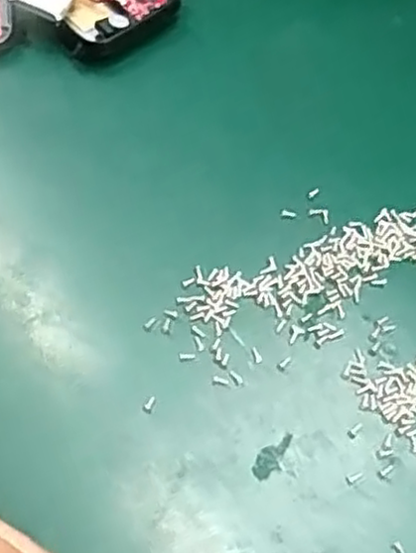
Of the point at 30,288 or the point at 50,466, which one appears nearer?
the point at 50,466

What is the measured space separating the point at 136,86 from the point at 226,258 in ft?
0.249

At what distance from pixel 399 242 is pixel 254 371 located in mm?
62

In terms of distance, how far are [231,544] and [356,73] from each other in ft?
0.537

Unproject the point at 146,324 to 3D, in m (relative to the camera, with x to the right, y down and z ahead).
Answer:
(-0.018, 0.014, 0.216)

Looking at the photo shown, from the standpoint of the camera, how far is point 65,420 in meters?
0.203

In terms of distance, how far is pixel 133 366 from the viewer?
0.211 m

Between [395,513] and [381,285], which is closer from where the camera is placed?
[395,513]

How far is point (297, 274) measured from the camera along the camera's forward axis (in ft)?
0.737

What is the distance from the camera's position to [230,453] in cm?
20.1

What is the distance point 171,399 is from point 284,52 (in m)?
0.133

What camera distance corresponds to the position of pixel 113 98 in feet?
0.837

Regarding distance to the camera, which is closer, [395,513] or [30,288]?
[395,513]

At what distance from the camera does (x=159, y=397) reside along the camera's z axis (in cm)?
20.7

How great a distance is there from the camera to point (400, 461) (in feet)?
0.665

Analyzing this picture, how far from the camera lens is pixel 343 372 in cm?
21.3

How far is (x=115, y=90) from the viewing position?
0.256 meters

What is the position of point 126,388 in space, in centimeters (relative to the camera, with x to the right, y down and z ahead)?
(-2.3, 3.2, 20.8)

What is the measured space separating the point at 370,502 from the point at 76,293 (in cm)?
10.1

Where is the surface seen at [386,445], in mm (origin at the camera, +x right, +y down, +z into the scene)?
(48, 46, 204)

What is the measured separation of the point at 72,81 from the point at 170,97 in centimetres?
3.5
